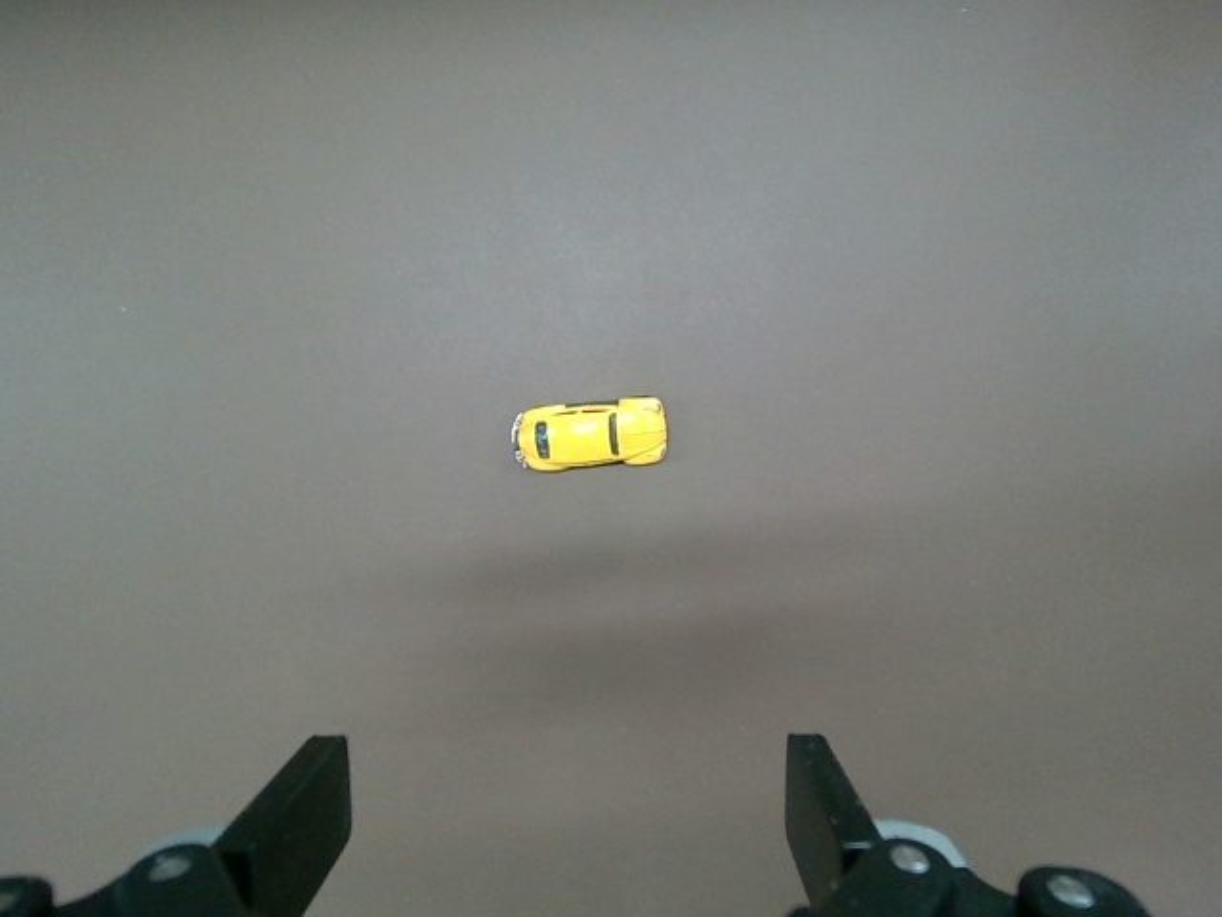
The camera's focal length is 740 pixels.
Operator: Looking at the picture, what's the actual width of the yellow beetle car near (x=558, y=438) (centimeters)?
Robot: ~4.3 cm
